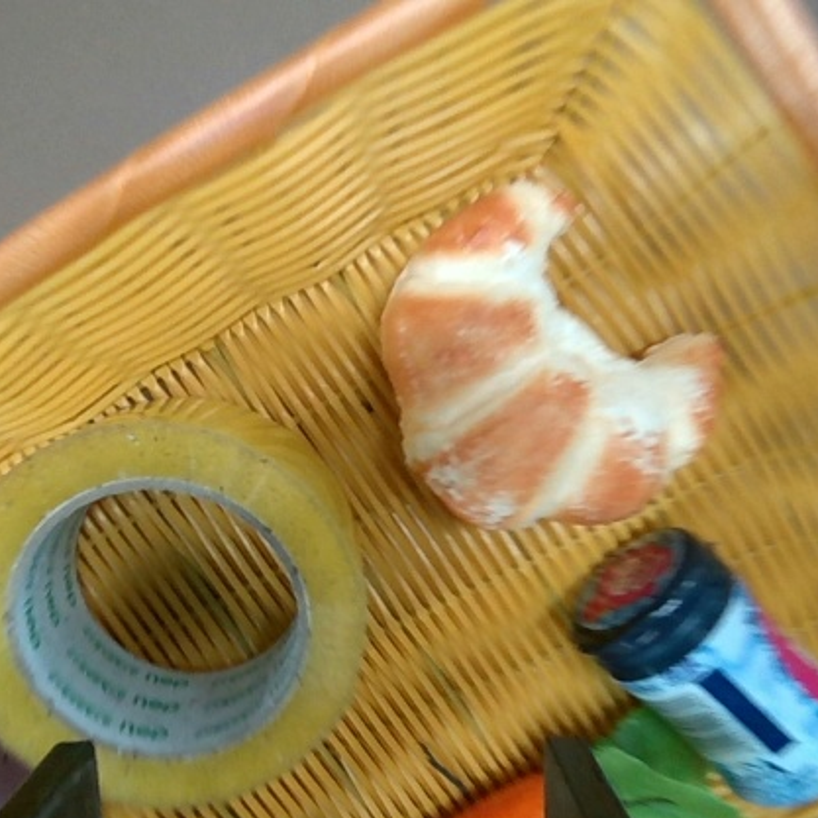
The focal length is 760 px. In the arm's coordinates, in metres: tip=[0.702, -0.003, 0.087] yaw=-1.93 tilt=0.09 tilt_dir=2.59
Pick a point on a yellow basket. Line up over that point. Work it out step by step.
Yellow basket: pixel (226, 265)
Where the gripper would land: (334, 660)
Gap right in the image ≈ -0.028 m
Gap up in the image ≈ 0.106 m
Image right, in the arm's axes = (cos(yaw), sin(yaw)) = (cos(-1.93), sin(-1.93)) = (-0.352, -0.936)
Image up, in the arm's axes = (-sin(yaw), cos(yaw)) = (0.936, -0.352)
Move = gap right · image right + gap up · image up = -0.028 · (-0.352, -0.936) + 0.106 · (0.936, -0.352) = (0.109, -0.011) m
Target = tip + move = (0.702, -0.003) + (0.109, -0.011) = (0.811, -0.014) m
Distance to move = √(0.109² + (-0.011)²) = 0.110 m
Lined up already (within 0.02 m)? 0.110 ≥ 0.02, so no
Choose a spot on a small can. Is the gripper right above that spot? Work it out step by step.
Small can: pixel (679, 632)
Where the gripper would land: (334, 660)
Gap right in the image ≈ 0.095 m
Gap up in the image ≈ 0.005 m
Image right, in the arm's axes = (cos(yaw), sin(yaw)) = (cos(-1.93), sin(-1.93)) = (-0.352, -0.936)
Image up, in the arm's axes = (-sin(yaw), cos(yaw)) = (0.936, -0.352)
Move = gap right · image right + gap up · image up = 0.095 · (-0.352, -0.936) + 0.005 · (0.936, -0.352) = (-0.029, -0.091) m
Target = tip + move = (0.702, -0.003) + (-0.029, -0.091) = (0.673, -0.094) m
Distance to move = √((-0.029)² + (-0.091)²) = 0.096 m
Lined up (within 0.02 m)? 0.096 ≥ 0.02, so no
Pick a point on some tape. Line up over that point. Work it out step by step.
Tape: pixel (183, 736)
Where the gripper would land: (334, 660)
Gap right in the image ≈ -0.046 m
Gap up in the image ≈ -0.027 m
Image right, in the arm's axes = (cos(yaw), sin(yaw)) = (cos(-1.93), sin(-1.93)) = (-0.352, -0.936)
Image up, in the arm's axes = (-sin(yaw), cos(yaw)) = (0.936, -0.352)
Move = gap right · image right + gap up · image up = -0.046 · (-0.352, -0.936) + (-0.027) · (0.936, -0.352) = (-0.009, 0.053) m
Target = tip + move = (0.702, -0.003) + (-0.009, 0.053) = (0.693, 0.050) m
Distance to move = √((-0.009)² + 0.053²) = 0.054 m
Lined up already (within 0.02 m)? 0.054 ≥ 0.02, so no
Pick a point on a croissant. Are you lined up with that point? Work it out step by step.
Croissant: pixel (528, 422)
Where the gripper would land: (334, 660)
Gap right in the image ≈ 0.050 m
Gap up in the image ≈ 0.065 m
Image right, in the arm's axes = (cos(yaw), sin(yaw)) = (cos(-1.93), sin(-1.93)) = (-0.352, -0.936)
Image up, in the arm's axes = (-sin(yaw), cos(yaw)) = (0.936, -0.352)
Move = gap right · image right + gap up · image up = 0.050 · (-0.352, -0.936) + 0.065 · (0.936, -0.352) = (0.043, -0.070) m
Target = tip + move = (0.702, -0.003) + (0.043, -0.070) = (0.745, -0.073) m
Distance to move = √(0.043² + (-0.070)²) = 0.082 m
Lined up (within 0.02 m)? 0.082 ≥ 0.02, so no
